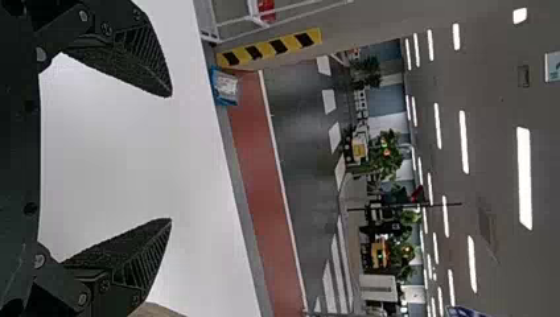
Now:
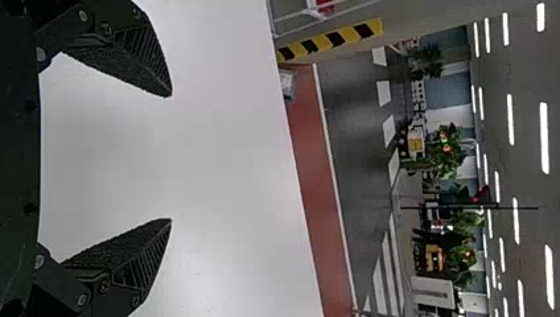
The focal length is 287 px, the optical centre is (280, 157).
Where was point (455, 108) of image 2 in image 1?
[392, 116]
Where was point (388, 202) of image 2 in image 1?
[336, 205]
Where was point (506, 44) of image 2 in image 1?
[432, 59]
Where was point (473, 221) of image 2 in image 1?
[411, 219]
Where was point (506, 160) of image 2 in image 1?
[436, 162]
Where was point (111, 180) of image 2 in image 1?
out of view
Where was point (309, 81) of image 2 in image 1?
[255, 87]
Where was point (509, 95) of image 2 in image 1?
[436, 104]
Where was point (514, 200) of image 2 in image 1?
[443, 197]
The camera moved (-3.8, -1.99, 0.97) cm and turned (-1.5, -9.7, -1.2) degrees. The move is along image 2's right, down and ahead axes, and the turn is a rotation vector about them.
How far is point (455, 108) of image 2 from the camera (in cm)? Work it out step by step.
In image 1: (392, 116)
Lens distortion: small
With the camera's turn undone = (392, 116) rotated by (1.5, 9.7, 1.2) degrees = (454, 107)
Parallax in x = 454 - 455 = -1 px, too small to triangulate
Depth ≈ 1067.8 cm
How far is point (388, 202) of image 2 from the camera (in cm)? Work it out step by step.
In image 1: (336, 205)
Lens distortion: small
With the camera's turn undone = (336, 205) rotated by (1.5, 9.7, 1.2) degrees = (387, 201)
Parallax in x = 387 - 388 = -1 px, too small to triangulate
Depth ≈ 603.7 cm
